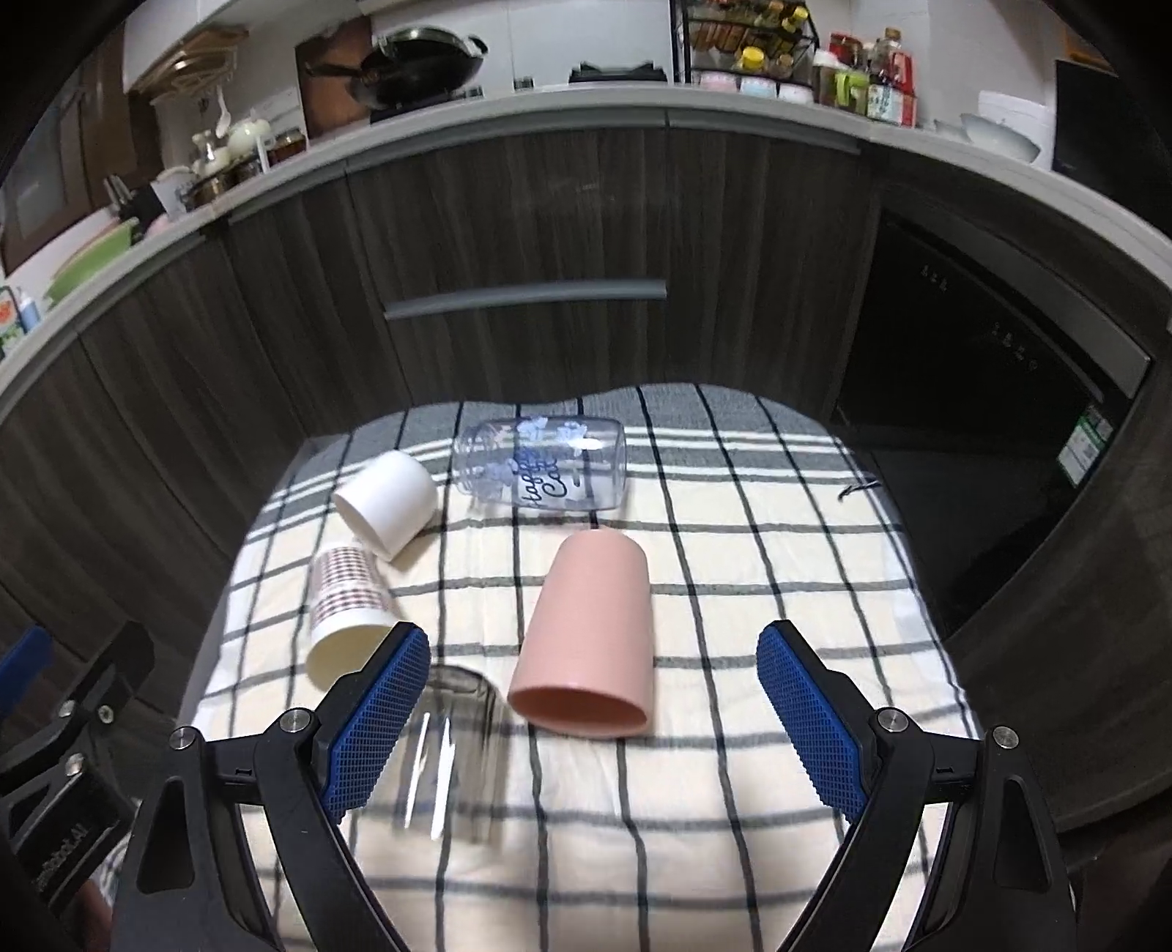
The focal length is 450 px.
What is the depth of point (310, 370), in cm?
95.3
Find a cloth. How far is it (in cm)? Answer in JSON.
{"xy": [694, 834], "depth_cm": 19.5}
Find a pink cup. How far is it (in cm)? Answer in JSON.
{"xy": [584, 679], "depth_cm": 19.3}
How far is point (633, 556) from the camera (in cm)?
26.3
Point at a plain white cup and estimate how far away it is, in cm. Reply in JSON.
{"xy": [392, 497], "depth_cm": 30.5}
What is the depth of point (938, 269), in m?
0.467
